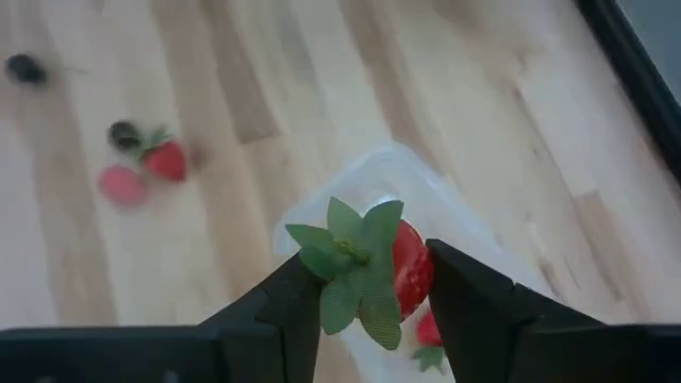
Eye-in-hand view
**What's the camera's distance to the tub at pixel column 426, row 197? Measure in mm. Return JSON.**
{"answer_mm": 300}

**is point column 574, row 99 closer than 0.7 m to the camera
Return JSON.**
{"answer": true}

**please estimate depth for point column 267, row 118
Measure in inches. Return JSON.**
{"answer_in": 12.3}

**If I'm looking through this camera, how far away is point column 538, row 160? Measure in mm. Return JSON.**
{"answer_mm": 309}

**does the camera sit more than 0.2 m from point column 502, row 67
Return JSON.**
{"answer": true}

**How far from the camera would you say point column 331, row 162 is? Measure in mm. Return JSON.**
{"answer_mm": 305}

